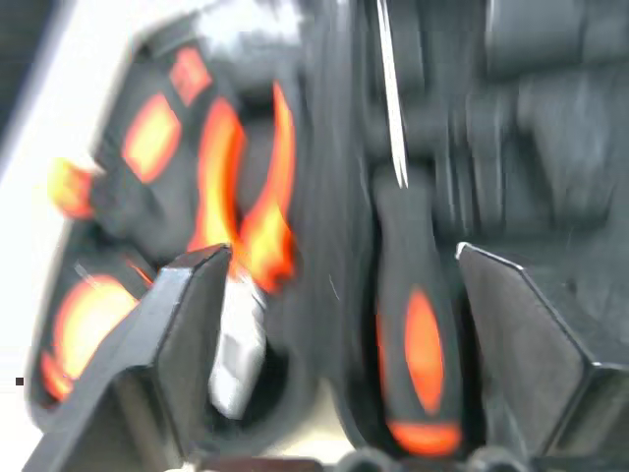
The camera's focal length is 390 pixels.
the spot at pixel (418,49) camera range ... 0.18 metres
camera proximity the spot at pixel (210,167) vs the spot at pixel (72,169) ... The spot at pixel (210,167)
the spot at pixel (367,148)–the spot at pixel (418,49) distance ... 0.06 metres
Euclidean the spot at pixel (210,167)–the spot at pixel (529,60) ... 0.14 metres
the spot at pixel (590,85) depth (from camera) ... 0.16 metres
